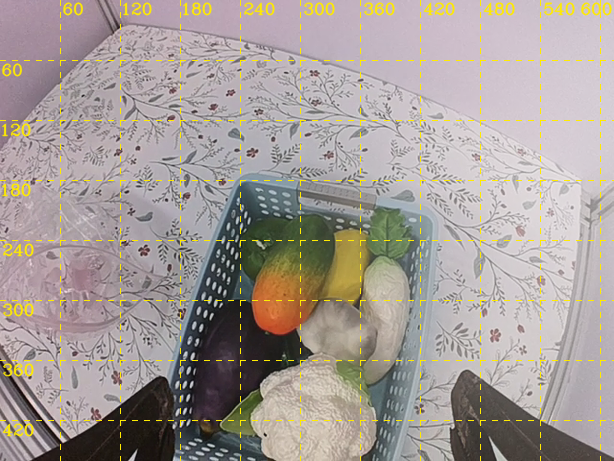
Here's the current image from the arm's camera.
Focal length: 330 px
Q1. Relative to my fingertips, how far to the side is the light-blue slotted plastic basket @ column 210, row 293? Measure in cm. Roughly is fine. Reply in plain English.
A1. The arm's lateral step to align the jaws with the light-blue slotted plastic basket @ column 210, row 293 is 10cm to the left.

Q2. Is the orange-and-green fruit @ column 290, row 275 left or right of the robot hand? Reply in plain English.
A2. To line up with the orange-and-green fruit @ column 290, row 275, the gripper must shift left.

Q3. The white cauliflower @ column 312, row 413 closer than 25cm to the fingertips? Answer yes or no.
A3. Yes

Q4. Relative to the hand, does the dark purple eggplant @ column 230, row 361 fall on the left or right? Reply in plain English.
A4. To center on the dark purple eggplant @ column 230, row 361, the arm must translate left.

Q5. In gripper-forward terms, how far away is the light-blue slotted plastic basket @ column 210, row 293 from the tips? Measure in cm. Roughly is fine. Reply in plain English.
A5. Along the tool axis, the light-blue slotted plastic basket @ column 210, row 293 sits beyond the tool tip by 19cm.

